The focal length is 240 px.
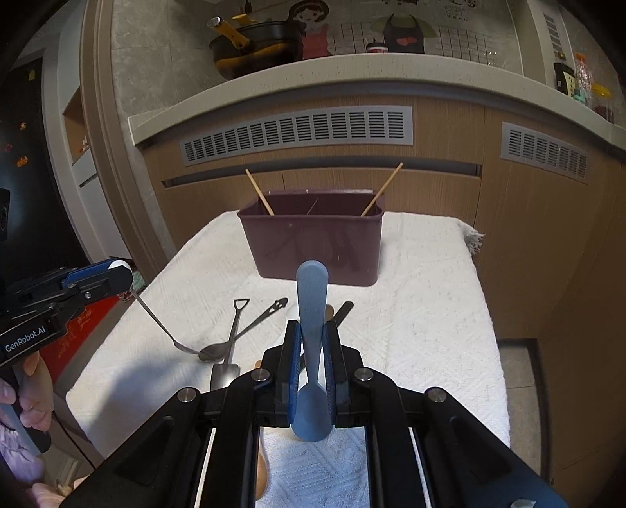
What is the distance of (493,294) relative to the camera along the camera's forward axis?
52.2 cm

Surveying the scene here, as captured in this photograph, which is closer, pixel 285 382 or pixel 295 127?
pixel 285 382

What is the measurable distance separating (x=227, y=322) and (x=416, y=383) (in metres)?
0.237

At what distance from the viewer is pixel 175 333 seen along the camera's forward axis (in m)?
0.287

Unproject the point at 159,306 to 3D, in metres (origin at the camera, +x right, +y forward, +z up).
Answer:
(-0.250, 0.335, -0.068)

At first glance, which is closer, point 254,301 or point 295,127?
point 254,301

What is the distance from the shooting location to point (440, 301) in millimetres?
277

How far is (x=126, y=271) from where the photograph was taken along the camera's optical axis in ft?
0.439

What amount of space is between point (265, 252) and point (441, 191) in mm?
376

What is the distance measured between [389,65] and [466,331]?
439mm

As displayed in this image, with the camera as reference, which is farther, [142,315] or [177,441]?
[142,315]

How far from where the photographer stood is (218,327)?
292mm

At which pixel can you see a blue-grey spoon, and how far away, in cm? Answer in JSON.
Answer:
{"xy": [312, 296], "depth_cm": 11.6}

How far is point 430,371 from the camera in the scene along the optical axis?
0.205 meters

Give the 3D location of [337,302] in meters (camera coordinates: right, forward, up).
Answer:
(0.033, 0.306, -0.047)

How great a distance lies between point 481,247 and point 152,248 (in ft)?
3.241

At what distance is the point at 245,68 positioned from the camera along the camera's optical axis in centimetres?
53.3

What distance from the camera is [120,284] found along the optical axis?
0.426 ft
